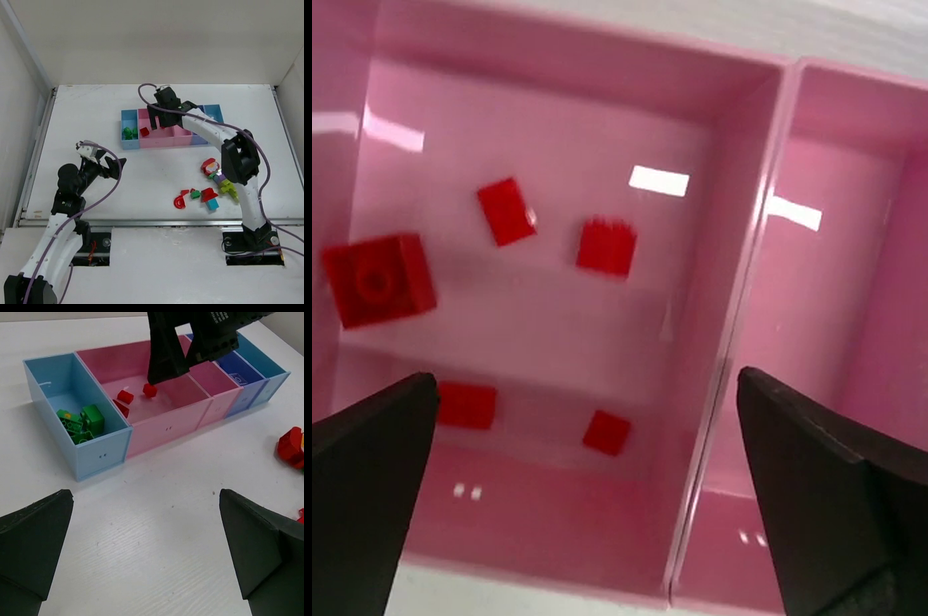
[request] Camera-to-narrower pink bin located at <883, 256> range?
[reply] 8.5 in
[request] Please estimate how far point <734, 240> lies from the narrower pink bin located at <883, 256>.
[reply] 3.6 in
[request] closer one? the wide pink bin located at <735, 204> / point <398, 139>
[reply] the wide pink bin located at <735, 204>
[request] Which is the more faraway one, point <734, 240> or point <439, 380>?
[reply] point <439, 380>
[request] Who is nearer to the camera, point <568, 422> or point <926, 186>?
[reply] point <926, 186>
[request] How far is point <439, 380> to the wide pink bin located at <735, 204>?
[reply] 5.6 in
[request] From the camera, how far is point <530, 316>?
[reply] 8.7 in
